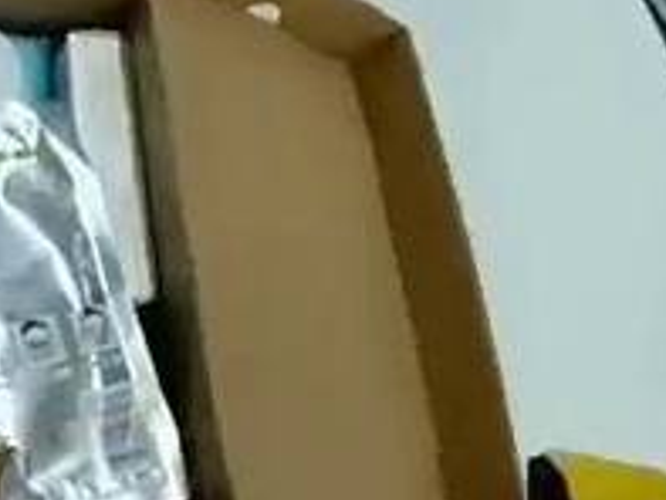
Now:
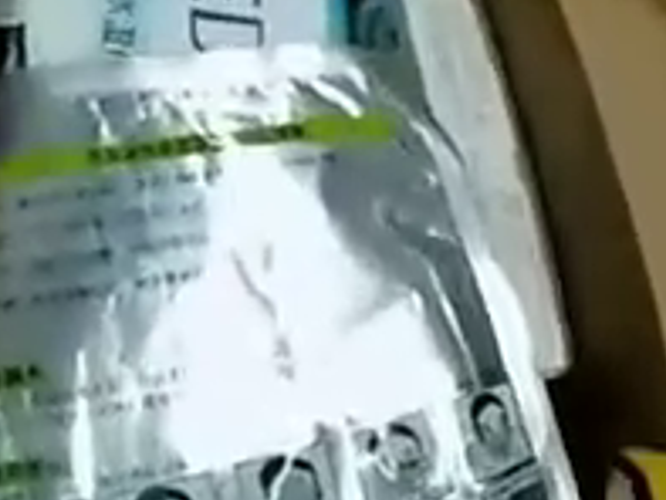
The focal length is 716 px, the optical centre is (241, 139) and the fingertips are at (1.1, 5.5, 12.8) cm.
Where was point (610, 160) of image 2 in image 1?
[177, 173]
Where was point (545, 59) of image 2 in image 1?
[154, 105]
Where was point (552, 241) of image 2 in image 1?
[150, 221]
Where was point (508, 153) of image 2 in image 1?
[128, 166]
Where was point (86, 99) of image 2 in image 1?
out of view
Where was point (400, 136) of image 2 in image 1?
[49, 159]
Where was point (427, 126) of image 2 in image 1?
[70, 152]
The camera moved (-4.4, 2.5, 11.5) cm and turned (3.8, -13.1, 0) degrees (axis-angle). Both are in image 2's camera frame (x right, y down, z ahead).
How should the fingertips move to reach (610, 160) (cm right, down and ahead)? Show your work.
In image 1: (177, 173)
Lens distortion: too large to triangulate
Estimated depth ≈ 13.8 cm
Right of the camera ≈ 7.8 cm
Down from the camera ≈ 0.5 cm
From the fingertips = (right, down, depth) − fingertips = (7.8, 0.5, 13.8) − (1.1, 5.5, 12.8) = (6.7, -5.0, 1.0) cm
Between the fingers? no
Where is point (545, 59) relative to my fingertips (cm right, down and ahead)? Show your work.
In image 1: (154, 105)
Lens distortion: too large to triangulate
Estimated depth ≈ 16.0 cm
Right of the camera ≈ 7.3 cm
Down from the camera ≈ -1.9 cm
From the fingertips = (right, down, depth) − fingertips = (7.3, -1.9, 16.0) − (1.1, 5.5, 12.8) = (6.2, -7.4, 3.2) cm
Between the fingers? no
